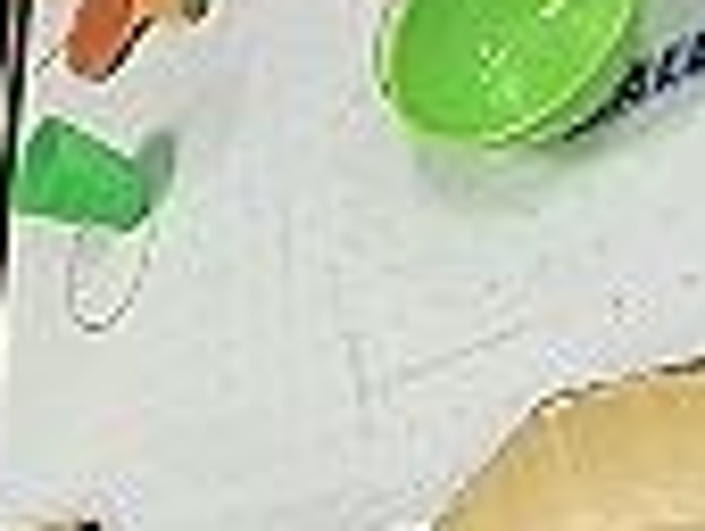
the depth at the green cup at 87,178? Around 51.8 cm
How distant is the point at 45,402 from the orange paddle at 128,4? Around 35.0 cm
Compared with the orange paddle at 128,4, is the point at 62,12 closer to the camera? Nope
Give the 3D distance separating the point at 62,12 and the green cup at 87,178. Around 37.9 cm
